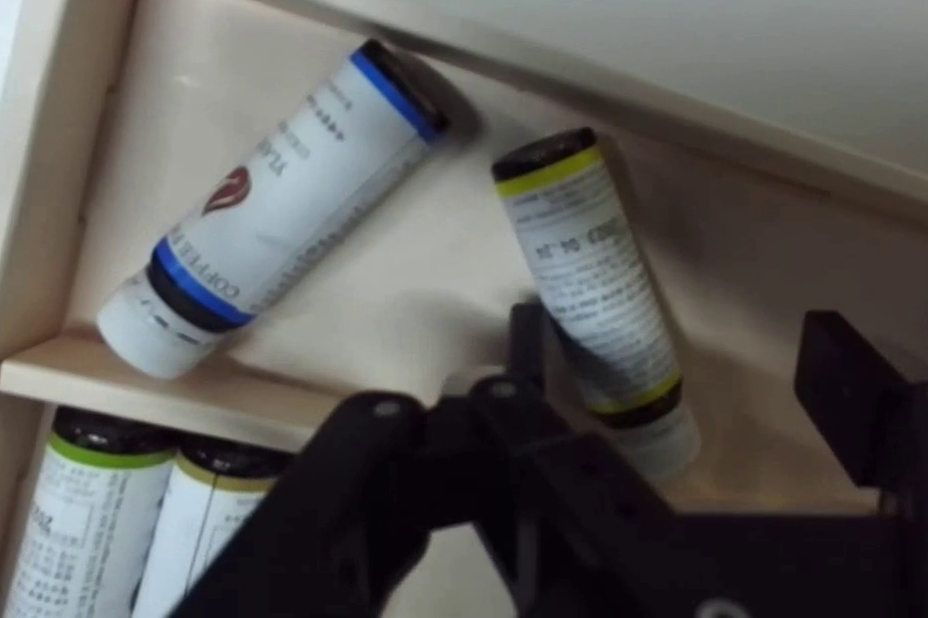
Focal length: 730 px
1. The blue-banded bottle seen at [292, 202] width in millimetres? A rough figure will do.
About 24 mm.
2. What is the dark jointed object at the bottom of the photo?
A robot gripper
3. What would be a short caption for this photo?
Gripper over labelled bottles in a tray
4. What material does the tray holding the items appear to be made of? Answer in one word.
Wood
